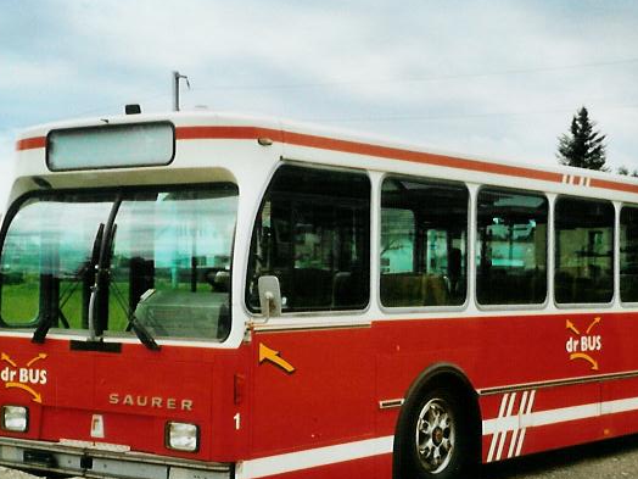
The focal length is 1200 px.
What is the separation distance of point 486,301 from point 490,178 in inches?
41.0

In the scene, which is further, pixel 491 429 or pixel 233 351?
pixel 491 429

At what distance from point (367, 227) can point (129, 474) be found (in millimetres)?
2437

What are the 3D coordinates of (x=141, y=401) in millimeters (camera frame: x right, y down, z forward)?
(-1166, 1068, 7988)

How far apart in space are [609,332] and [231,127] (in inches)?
210

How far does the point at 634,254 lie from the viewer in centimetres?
1217

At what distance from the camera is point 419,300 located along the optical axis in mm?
9305

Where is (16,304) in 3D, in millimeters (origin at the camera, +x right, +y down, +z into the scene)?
(-2195, 471, 8877)

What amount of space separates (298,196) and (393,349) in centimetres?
151

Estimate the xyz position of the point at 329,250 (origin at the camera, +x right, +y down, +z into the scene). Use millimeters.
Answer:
(73, 77, 8448)

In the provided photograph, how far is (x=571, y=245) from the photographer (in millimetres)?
11179

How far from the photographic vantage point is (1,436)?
343 inches

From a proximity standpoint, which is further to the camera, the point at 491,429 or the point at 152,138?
the point at 491,429

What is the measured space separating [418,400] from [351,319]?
106cm

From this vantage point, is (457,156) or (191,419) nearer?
(191,419)

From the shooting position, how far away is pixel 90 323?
834cm

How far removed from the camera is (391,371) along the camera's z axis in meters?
8.92

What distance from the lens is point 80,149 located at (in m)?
8.66

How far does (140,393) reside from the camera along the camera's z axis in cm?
800

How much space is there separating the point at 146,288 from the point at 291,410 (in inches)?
51.0

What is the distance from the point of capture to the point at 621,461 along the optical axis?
11.7m
